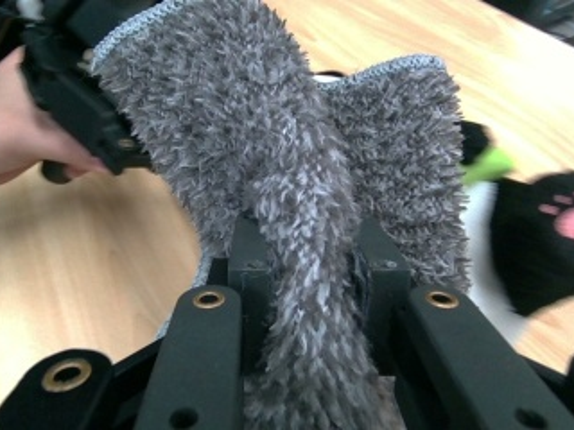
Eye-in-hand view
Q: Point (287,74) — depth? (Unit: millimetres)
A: 101
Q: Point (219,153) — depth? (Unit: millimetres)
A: 102
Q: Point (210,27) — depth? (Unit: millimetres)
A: 108
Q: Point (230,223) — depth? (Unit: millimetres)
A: 102
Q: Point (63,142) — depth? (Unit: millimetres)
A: 217
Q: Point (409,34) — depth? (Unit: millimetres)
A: 424
